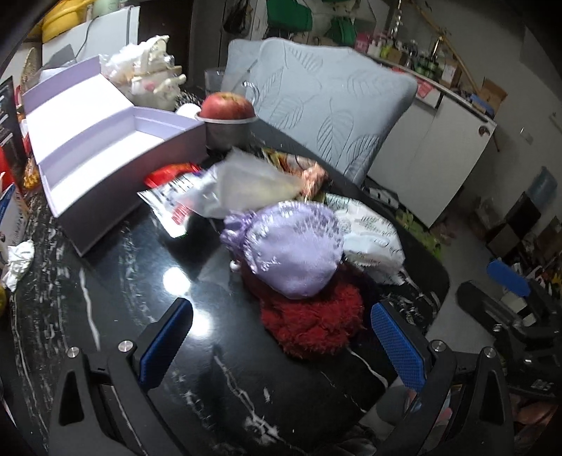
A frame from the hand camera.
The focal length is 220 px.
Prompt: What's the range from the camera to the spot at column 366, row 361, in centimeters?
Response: It's 14.5cm away.

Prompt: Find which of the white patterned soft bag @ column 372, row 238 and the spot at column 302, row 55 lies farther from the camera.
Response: The spot at column 302, row 55 sits farther back.

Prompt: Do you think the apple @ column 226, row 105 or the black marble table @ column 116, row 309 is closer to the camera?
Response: The black marble table is nearer.

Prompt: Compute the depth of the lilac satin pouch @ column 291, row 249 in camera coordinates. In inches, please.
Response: Close to 4.7in.

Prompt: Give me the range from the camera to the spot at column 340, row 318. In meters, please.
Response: 0.121m or so.

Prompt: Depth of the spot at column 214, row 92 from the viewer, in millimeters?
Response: 310mm from the camera.

